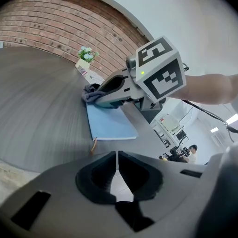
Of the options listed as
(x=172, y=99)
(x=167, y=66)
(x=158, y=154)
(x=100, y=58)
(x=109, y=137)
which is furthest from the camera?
(x=172, y=99)

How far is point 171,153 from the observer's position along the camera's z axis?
215.8 centimetres

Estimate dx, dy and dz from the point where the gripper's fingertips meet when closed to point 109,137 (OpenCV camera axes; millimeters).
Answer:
(-21, -15, 31)

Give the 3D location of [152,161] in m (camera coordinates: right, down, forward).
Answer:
(0.035, 0.044, 0.062)

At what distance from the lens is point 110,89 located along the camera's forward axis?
182 millimetres

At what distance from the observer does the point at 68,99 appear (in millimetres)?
144

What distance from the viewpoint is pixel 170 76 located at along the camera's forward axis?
71 mm

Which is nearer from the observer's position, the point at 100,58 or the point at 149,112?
the point at 100,58

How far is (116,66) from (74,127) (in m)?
0.80

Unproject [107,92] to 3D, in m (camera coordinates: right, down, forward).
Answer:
(-0.025, -0.060, 0.153)

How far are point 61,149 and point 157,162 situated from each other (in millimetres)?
115

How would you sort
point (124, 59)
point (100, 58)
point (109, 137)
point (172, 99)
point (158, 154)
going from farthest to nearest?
point (172, 99)
point (124, 59)
point (100, 58)
point (158, 154)
point (109, 137)

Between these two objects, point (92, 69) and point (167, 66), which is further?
point (92, 69)

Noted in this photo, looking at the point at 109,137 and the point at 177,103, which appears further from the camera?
the point at 177,103

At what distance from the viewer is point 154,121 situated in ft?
4.25

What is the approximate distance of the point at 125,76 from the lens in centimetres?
14.2

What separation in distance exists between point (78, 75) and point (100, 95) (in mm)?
298

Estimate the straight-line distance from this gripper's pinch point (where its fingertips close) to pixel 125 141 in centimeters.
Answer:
6.7

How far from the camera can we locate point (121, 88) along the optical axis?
136 mm

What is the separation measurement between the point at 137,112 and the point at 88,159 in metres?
0.47

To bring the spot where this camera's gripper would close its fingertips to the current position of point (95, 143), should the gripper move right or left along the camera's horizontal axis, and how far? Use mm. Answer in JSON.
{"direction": "left", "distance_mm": 43}

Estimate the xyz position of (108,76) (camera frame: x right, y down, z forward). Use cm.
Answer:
(-11.2, -47.6, 69.6)

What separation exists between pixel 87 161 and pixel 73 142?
0.04 m

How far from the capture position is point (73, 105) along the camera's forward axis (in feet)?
0.47

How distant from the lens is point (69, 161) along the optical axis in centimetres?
6.9

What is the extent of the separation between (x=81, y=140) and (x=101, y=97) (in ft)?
0.35

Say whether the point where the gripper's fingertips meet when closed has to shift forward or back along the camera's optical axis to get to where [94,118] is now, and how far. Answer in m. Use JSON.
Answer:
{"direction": "forward", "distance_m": 0.039}
